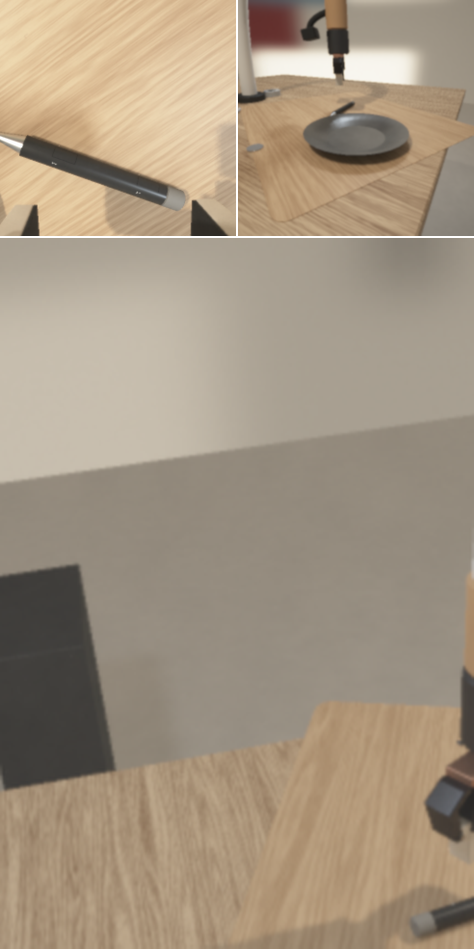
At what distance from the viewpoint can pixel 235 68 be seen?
181 mm

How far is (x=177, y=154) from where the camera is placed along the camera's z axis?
18.7 centimetres

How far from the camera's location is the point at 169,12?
0.169 meters

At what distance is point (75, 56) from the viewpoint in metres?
0.166

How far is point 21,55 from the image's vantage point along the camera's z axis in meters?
0.161

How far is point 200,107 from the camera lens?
0.183 metres

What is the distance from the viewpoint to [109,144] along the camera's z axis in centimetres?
17.9

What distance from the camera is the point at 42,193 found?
0.588 ft
